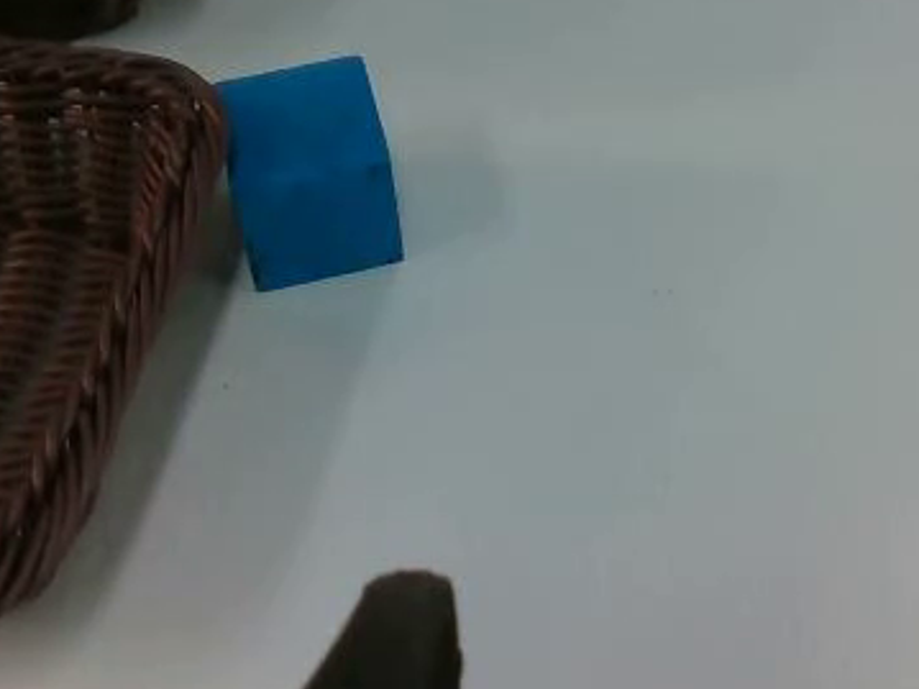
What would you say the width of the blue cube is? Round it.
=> 5 centimeters or so.
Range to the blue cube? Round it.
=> Roughly 47 centimeters.
